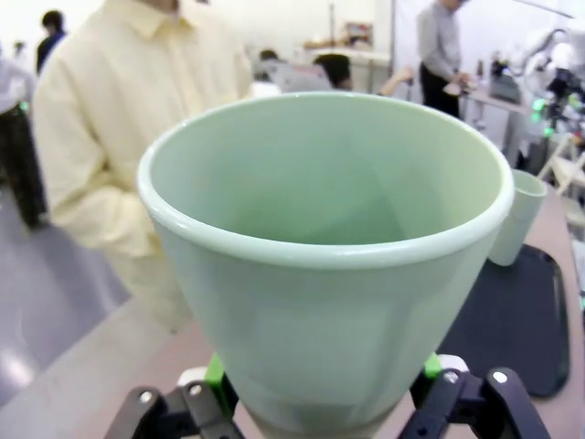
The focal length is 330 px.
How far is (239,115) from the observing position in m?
0.098

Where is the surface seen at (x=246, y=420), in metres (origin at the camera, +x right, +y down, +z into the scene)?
(-0.061, 0.215, 0.345)

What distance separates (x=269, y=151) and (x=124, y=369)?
1486 millimetres

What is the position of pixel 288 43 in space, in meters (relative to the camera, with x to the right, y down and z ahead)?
(-0.147, -2.929, 4.426)

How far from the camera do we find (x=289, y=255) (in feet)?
0.156

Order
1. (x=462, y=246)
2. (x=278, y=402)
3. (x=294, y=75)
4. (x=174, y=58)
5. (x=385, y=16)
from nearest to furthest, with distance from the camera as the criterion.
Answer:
1. (x=462, y=246)
2. (x=278, y=402)
3. (x=174, y=58)
4. (x=294, y=75)
5. (x=385, y=16)

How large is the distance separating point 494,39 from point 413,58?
777 mm

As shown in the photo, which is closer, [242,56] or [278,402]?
[278,402]

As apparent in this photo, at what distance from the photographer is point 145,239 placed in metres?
0.541

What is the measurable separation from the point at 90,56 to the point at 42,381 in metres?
1.486

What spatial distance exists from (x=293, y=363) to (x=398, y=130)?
7.9 cm

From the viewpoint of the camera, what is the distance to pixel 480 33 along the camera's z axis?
216.9 centimetres

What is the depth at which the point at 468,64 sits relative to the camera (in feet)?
7.785

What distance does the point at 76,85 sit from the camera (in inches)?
15.18

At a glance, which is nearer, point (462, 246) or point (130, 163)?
point (462, 246)

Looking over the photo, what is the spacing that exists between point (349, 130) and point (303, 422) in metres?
0.096

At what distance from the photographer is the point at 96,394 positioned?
44.07 inches

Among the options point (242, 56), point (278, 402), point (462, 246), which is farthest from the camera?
point (242, 56)

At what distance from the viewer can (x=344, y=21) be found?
401.3 centimetres

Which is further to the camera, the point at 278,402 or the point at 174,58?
the point at 174,58

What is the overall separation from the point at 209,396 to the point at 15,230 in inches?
107.28

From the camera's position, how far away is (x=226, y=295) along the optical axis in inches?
2.20

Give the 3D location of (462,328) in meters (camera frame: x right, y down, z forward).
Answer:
(0.246, 0.137, 0.442)
